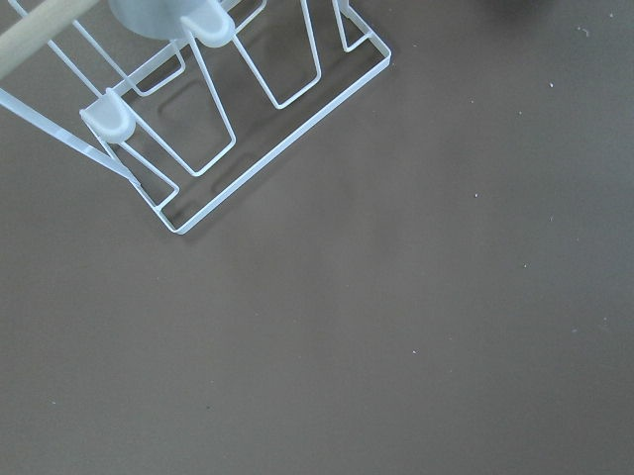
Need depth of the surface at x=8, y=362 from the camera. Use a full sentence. The camera's distance to the surface at x=8, y=362 comes out to 36.7 centimeters.
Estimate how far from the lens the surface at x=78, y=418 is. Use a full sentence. The surface at x=78, y=418 is at a depth of 35.9 centimeters.
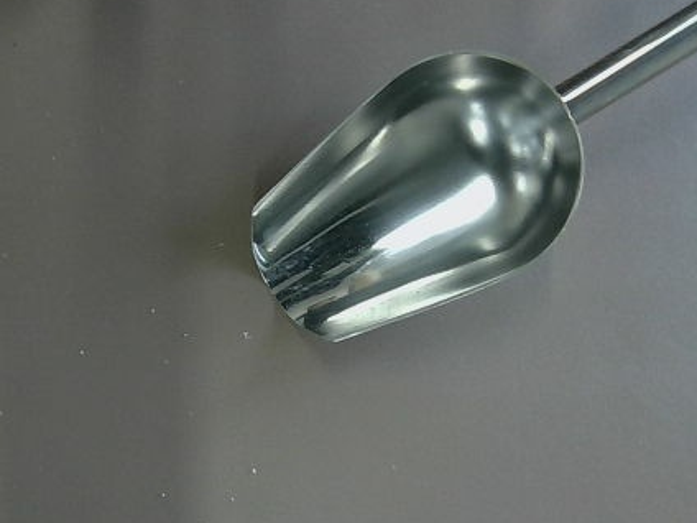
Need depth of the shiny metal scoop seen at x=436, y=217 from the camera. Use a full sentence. The camera's distance to the shiny metal scoop seen at x=436, y=217 comes out to 33.1 centimeters.
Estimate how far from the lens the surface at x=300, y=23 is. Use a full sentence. The surface at x=300, y=23 is at a depth of 36.0 centimeters.
